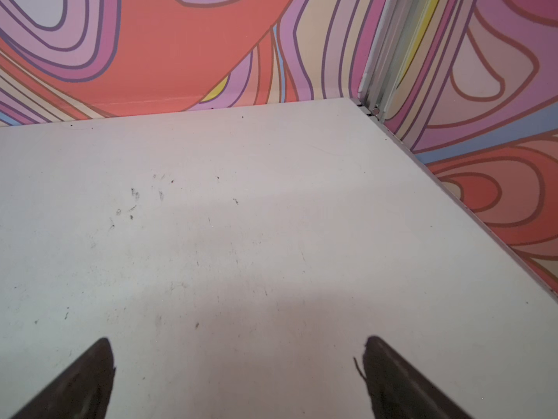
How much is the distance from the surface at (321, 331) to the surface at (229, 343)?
About 5.9 cm.

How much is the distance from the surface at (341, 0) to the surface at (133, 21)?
About 27.2 cm.

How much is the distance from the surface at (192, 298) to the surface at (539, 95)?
About 33.6 cm.

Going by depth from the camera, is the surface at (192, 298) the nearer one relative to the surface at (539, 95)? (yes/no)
Yes.

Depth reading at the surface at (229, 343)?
About 16.3 cm.

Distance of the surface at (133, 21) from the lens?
About 29.6 cm.

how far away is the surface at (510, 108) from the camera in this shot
About 29.3 cm.

